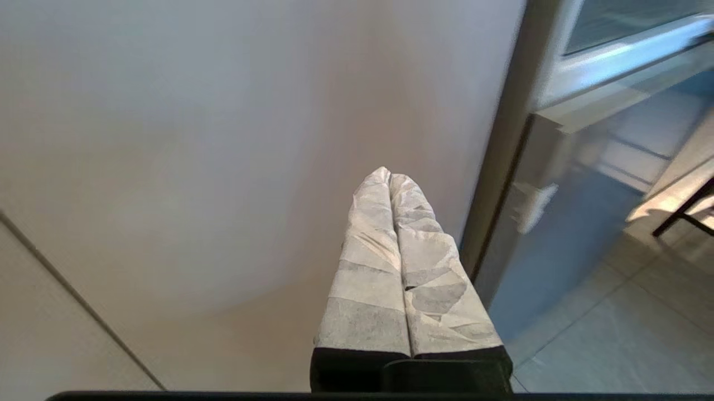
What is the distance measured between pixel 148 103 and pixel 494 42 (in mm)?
366

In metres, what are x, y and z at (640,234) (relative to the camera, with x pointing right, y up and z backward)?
(1.075, -0.116, -1.367)

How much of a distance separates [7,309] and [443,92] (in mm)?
457

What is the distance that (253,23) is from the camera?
266 mm

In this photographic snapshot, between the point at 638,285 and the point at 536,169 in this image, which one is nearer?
the point at 536,169

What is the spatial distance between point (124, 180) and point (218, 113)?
0.089 metres

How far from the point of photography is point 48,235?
0.275 metres

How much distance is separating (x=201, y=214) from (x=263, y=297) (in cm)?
16.3

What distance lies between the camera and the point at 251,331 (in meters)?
0.482

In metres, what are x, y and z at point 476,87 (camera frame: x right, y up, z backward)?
(0.147, 0.145, -0.449)

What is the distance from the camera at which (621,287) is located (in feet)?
3.949

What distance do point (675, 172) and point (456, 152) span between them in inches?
56.27

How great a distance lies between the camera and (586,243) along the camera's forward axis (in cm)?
87.9

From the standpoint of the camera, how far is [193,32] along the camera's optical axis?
0.249m

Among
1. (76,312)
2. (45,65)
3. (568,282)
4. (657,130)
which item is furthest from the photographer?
(568,282)

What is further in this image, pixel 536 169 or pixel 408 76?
pixel 536 169

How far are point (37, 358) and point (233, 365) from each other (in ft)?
0.755

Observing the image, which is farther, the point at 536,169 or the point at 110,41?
the point at 536,169

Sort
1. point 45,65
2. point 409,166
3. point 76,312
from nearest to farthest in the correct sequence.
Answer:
point 45,65, point 76,312, point 409,166

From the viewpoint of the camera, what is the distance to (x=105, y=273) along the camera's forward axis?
319 millimetres

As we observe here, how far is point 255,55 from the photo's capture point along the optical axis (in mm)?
280

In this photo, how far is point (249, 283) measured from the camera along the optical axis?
42.6cm

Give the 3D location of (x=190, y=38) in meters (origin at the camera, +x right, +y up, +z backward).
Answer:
(-0.116, 0.115, -0.250)
